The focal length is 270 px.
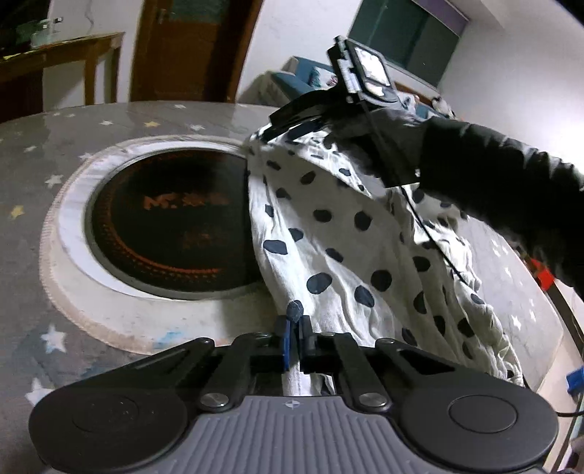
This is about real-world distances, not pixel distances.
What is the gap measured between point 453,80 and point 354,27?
1644mm

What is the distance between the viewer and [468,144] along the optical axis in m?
0.216

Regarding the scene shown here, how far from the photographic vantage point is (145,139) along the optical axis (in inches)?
12.15

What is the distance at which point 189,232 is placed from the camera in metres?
0.225

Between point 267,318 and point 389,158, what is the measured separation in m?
0.220

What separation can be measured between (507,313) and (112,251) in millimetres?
471

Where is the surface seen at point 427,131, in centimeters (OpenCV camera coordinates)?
(14.3, -13.1, 24.1)

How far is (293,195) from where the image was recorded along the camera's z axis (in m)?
0.290

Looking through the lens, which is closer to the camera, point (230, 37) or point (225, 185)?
point (225, 185)

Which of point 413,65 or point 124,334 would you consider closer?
point 124,334

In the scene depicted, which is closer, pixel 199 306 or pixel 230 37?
pixel 199 306

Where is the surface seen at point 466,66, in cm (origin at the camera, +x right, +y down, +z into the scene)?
(238.3, -261.2, 246.8)

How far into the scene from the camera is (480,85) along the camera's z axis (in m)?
2.367

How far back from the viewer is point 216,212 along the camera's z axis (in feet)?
0.829

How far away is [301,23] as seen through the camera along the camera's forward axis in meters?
1.589

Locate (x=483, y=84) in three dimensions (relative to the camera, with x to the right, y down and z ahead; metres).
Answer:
(2.459, -2.222, 2.328)

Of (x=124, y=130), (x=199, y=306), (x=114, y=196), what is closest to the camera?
(x=199, y=306)

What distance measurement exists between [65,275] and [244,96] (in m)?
2.325

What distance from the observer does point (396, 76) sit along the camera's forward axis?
2.571 metres

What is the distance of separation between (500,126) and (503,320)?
3.424 meters

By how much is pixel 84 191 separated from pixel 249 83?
220.9 cm

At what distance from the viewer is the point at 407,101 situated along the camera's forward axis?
2.201 meters

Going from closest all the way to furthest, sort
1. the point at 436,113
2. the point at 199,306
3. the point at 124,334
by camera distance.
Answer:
the point at 124,334 < the point at 199,306 < the point at 436,113
